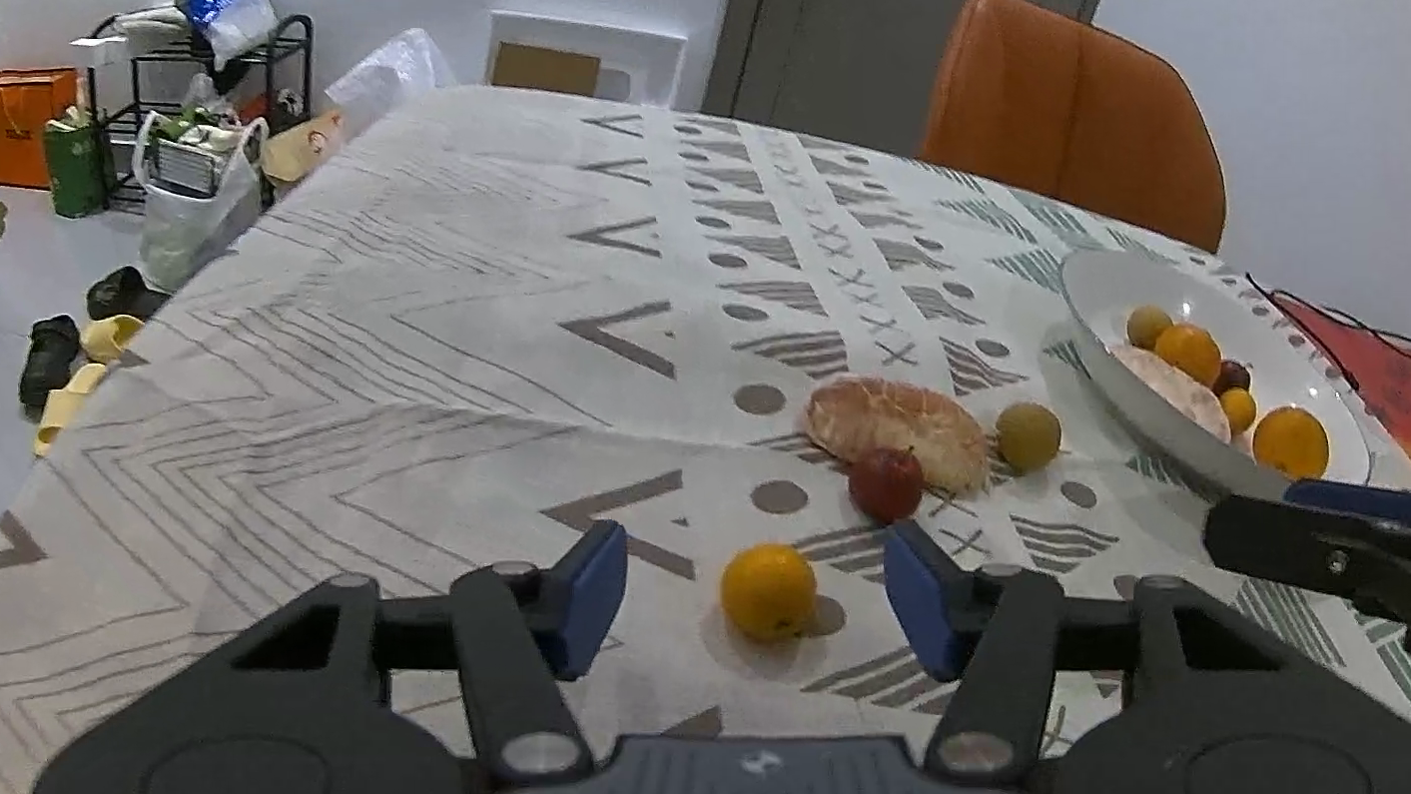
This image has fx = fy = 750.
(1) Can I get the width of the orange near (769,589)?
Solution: roughly 2.6 centimeters
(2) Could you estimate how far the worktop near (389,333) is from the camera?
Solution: It's about 24.4 centimeters away.
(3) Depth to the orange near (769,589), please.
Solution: About 18.2 centimeters from the camera.
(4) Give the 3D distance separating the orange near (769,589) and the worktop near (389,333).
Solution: That's roughly 16.4 centimeters.
